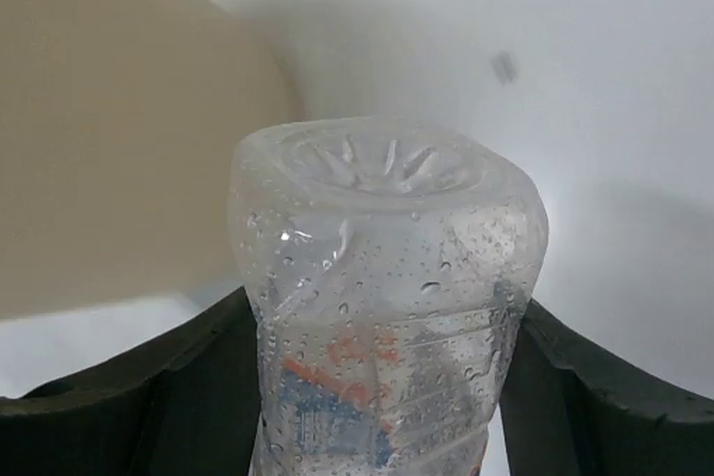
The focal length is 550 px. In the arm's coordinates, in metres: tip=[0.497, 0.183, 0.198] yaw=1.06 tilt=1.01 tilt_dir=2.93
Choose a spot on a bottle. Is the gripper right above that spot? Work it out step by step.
Bottle: pixel (361, 454)
Going straight down, the gripper lands at: (530, 273)
Offset right in the picture ≈ 0.009 m, after correcting for the viewing angle (in raw pixels, the point is left of the landing spot)
Offset up in the picture ≈ -0.034 m
Picture right, in the arm's axes = (cos(yaw), sin(yaw)) = (cos(1.06), sin(1.06)) = (0.489, 0.872)
Picture up, in the arm's axes = (-sin(yaw), cos(yaw)) = (-0.872, 0.489)
Move = offset right × picture right + offset up × picture up = 0.009 × (0.489, 0.872) + (-0.034) × (-0.872, 0.489) = (0.034, -0.009) m
New position = tip + move = (0.497, 0.183) + (0.034, -0.009) = (0.531, 0.174) m
Distance to move = √(0.034² + (-0.009)²) = 0.035 m
Lined up (within 0.02 m)? 0.035 ≥ 0.02, so no
